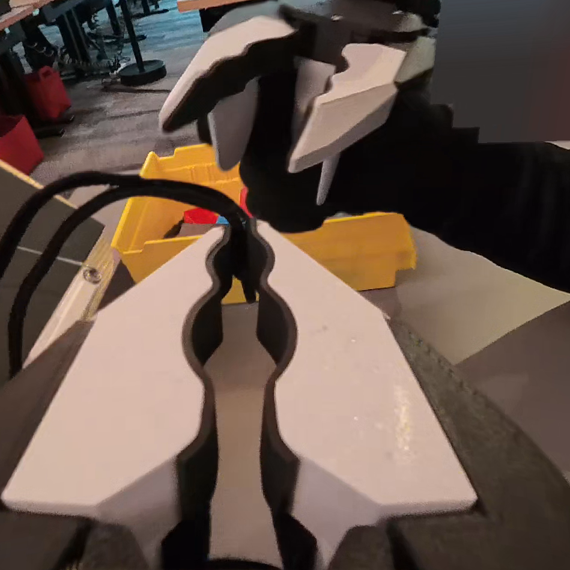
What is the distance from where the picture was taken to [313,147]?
0.161 meters

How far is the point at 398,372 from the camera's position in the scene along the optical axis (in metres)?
0.086

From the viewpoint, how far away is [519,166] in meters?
0.331

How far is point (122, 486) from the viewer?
6.4 centimetres

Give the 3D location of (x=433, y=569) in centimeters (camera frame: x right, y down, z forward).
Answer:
(1.7, 3.3, 5.9)

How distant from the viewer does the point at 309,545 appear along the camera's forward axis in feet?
1.084

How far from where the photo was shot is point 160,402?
0.250 feet

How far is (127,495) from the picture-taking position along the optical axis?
0.207ft

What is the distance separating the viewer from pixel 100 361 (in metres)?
0.083

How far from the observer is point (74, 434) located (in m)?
0.070
